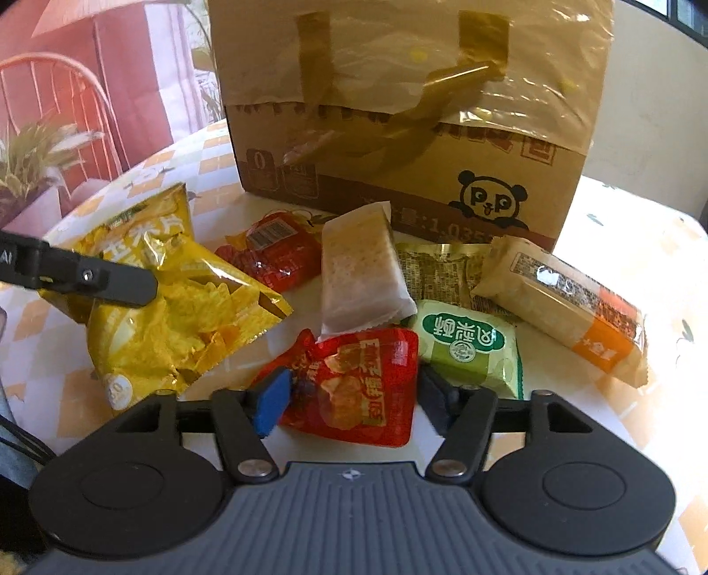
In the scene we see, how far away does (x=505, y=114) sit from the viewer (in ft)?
0.51

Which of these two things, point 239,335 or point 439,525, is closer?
point 439,525

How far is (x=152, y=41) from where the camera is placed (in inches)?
15.54

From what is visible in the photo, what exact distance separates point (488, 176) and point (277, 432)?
0.19 m

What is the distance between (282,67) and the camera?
202 mm

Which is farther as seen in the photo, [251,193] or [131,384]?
[251,193]

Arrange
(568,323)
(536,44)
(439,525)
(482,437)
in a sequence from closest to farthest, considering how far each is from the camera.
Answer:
1. (439,525)
2. (482,437)
3. (536,44)
4. (568,323)

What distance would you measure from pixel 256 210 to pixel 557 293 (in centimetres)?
25.8

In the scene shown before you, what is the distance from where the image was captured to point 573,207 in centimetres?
28.8

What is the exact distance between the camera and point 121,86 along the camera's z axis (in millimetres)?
393

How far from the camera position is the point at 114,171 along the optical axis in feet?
1.50

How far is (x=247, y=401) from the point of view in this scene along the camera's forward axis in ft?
0.30

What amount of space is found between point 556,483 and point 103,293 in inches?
6.64

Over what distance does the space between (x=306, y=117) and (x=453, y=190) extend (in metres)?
0.12

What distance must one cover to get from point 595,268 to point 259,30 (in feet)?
1.06

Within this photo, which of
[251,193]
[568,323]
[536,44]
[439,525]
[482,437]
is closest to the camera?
[439,525]

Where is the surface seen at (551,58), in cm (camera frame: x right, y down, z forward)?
(10.5, -12.2, 11.9)

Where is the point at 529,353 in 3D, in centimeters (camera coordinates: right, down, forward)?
(10.4, 3.7, 17.1)

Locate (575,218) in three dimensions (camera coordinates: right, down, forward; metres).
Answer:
(0.223, -0.072, 0.273)

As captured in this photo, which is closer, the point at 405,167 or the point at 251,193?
the point at 405,167

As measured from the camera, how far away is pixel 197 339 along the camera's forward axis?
15.5 centimetres

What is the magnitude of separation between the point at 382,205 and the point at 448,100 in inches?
3.40

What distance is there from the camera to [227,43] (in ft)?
0.68
